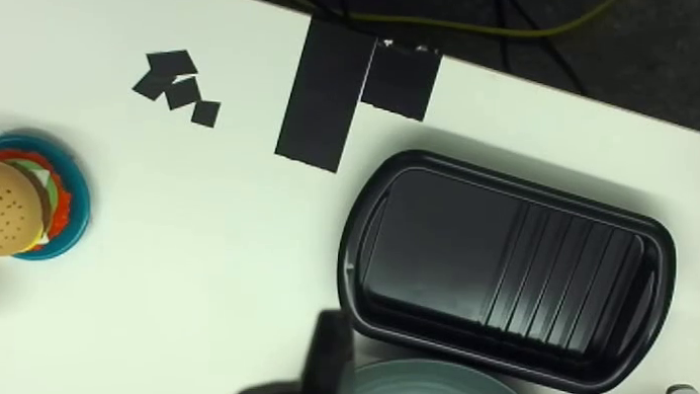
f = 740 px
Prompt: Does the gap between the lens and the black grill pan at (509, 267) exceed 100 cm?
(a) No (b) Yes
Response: (a) No

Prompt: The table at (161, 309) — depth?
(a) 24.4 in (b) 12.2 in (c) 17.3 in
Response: (a) 24.4 in

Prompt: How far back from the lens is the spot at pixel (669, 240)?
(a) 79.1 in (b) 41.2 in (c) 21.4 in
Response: (c) 21.4 in

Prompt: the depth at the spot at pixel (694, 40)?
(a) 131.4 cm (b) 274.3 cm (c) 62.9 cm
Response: (a) 131.4 cm

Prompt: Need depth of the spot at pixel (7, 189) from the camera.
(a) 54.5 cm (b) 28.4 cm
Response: (a) 54.5 cm

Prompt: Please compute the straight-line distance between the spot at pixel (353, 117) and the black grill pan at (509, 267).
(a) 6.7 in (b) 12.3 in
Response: (a) 6.7 in

